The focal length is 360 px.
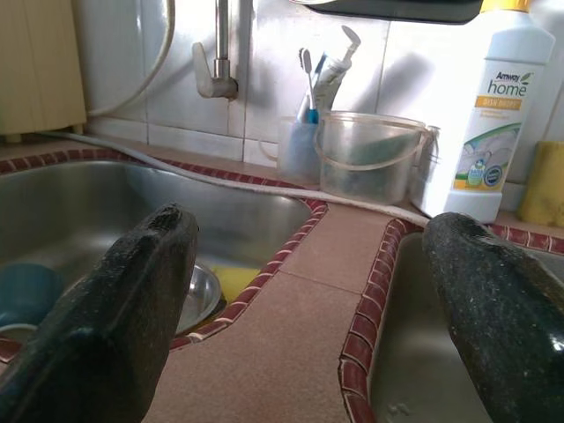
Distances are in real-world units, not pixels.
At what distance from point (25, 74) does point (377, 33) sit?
0.50m

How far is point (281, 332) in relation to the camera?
0.20m

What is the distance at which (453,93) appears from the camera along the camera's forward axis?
0.35m

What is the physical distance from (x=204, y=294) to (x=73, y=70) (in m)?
0.47

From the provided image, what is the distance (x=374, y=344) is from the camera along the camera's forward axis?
211mm

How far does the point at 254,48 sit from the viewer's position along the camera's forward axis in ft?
1.65

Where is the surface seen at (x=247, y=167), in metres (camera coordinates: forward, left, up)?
(0.527, 0.050, 0.057)

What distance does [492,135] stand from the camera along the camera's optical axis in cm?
34.0

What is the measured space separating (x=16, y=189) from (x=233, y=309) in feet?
1.36

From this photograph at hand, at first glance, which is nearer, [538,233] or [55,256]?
[538,233]

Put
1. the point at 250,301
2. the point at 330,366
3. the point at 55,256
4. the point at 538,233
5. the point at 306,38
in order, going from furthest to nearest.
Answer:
the point at 55,256, the point at 306,38, the point at 538,233, the point at 250,301, the point at 330,366

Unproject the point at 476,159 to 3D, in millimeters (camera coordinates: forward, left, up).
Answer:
(348, -193, 46)

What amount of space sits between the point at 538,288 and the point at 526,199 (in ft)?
1.34

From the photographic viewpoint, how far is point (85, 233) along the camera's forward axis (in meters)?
0.55

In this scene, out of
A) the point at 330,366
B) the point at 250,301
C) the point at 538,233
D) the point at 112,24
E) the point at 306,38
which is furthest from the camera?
the point at 112,24

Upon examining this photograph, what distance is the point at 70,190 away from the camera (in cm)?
52.7

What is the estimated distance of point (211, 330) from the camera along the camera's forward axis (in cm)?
19.8

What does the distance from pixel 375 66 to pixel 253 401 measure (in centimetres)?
41.8

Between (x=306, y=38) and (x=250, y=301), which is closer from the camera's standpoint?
(x=250, y=301)

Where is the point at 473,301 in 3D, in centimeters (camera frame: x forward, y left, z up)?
(7.5, -4.1, -2.0)

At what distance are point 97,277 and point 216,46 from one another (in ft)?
1.61

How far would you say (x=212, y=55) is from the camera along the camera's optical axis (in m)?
0.53

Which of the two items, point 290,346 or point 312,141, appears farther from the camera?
point 312,141
